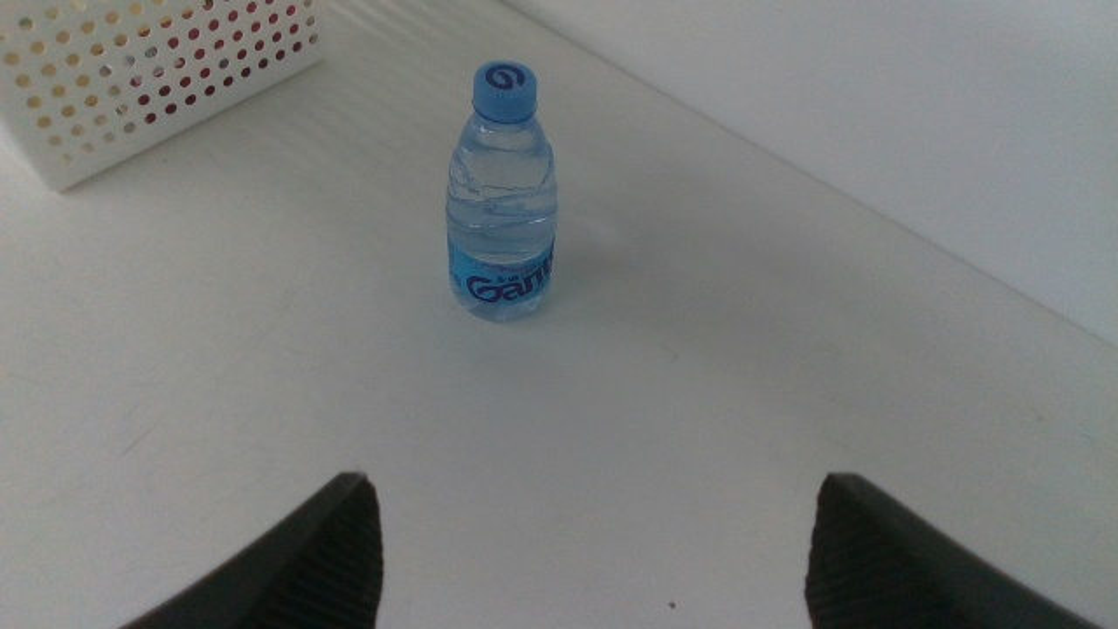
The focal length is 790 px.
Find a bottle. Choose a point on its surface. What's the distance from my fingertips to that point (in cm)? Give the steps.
Where the fingertips would meet: pixel (603, 524), depth ~ 11.9 cm
Bottle: pixel (502, 201), depth ~ 42.1 cm
Forward = object depth - fingertip depth = 42.1 - 11.9 = 30.2 cm
Right of the fingertips ~ -3.7 cm
Down from the fingertips ~ -9.2 cm
Total distance = sqrt(forward**2 + right**2 + down**2) = sqrt(30.2**2 + (-3.7)**2 + (-9.2)**2) = 31.8 cm
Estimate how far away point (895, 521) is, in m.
0.10
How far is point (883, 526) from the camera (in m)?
0.10
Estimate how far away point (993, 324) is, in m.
0.54
